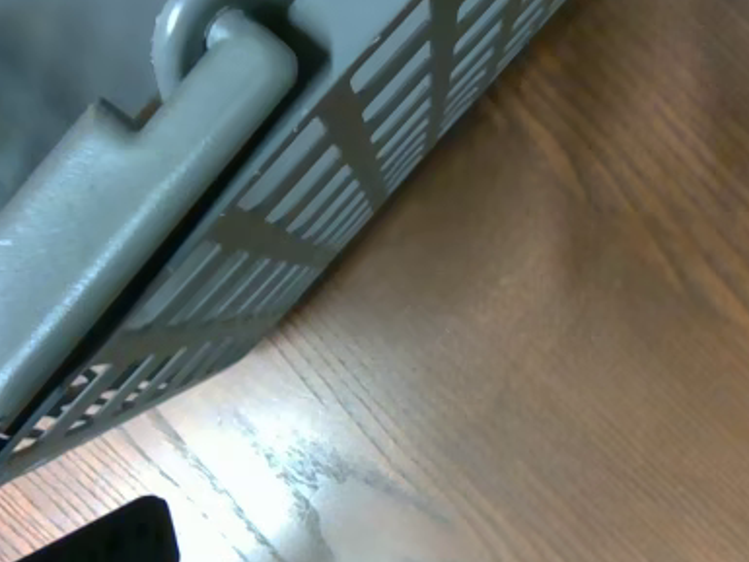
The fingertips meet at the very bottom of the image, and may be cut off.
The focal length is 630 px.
The gripper, to aim squarely at the gray basket seen at (265, 164), must move in the image up.
Depth-wise, along the approach, the gray basket seen at (265, 164) lies in front of the fingers by 58 millimetres.
With respect to the fingers, the gray basket seen at (265, 164) is located on the left.
